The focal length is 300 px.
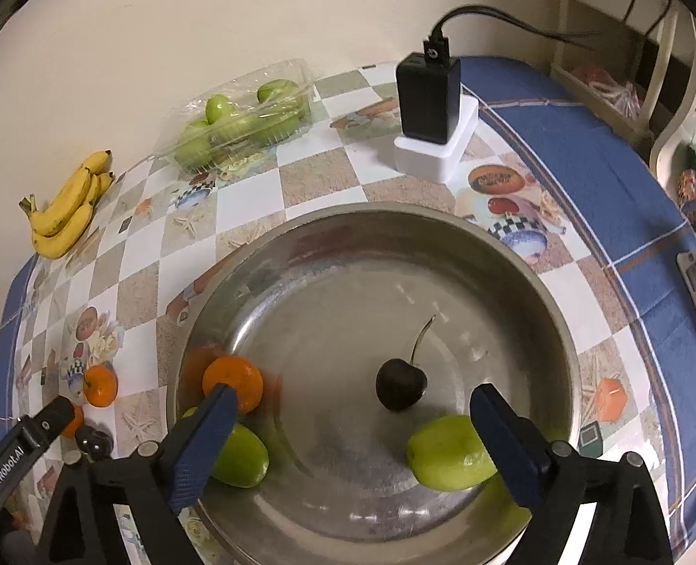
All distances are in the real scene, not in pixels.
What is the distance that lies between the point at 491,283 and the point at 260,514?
19.7cm

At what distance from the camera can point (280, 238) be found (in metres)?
0.19

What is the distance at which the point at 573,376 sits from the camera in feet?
0.38

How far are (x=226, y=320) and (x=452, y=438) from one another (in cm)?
15.2

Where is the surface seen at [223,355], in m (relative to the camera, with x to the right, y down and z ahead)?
(-0.083, 0.047, 0.182)

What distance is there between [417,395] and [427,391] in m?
0.02

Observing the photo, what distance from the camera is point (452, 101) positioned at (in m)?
0.18

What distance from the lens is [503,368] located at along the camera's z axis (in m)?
0.15

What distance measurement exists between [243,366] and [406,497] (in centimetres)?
12.0

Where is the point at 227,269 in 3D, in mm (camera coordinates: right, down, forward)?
(-79, -9, 184)

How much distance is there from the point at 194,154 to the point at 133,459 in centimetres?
31.4

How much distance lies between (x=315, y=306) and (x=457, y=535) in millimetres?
168

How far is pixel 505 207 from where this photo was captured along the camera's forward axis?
20.6 centimetres

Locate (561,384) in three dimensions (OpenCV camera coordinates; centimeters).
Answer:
(11.1, 5.1, 11.9)

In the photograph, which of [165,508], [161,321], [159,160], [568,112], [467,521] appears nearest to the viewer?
[165,508]

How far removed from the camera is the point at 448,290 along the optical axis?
181mm

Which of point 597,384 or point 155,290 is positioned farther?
point 155,290

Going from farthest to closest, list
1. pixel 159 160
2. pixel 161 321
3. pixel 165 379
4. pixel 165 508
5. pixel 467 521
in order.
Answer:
pixel 159 160
pixel 161 321
pixel 165 379
pixel 467 521
pixel 165 508

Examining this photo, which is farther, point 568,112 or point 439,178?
point 568,112

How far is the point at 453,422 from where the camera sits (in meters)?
0.12

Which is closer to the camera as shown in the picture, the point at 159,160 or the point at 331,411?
the point at 331,411

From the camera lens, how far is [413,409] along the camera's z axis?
156 millimetres

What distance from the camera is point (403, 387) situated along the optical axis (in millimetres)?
144
